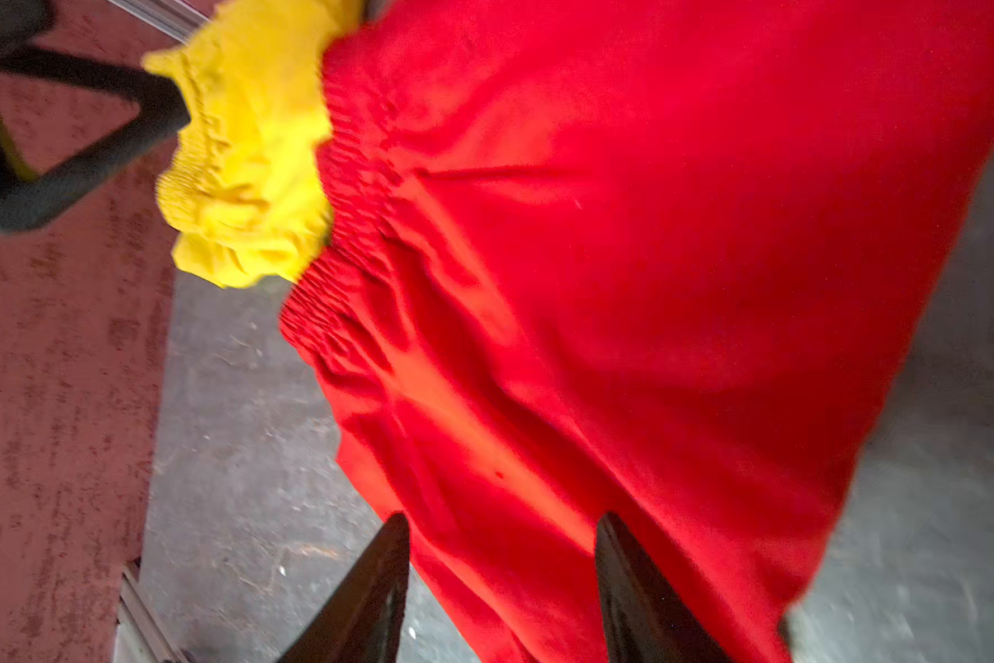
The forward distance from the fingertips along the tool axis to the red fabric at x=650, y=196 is 8.1 cm.
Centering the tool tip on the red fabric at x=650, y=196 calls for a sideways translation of 5.8 cm right.
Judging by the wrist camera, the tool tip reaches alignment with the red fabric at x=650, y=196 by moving up.
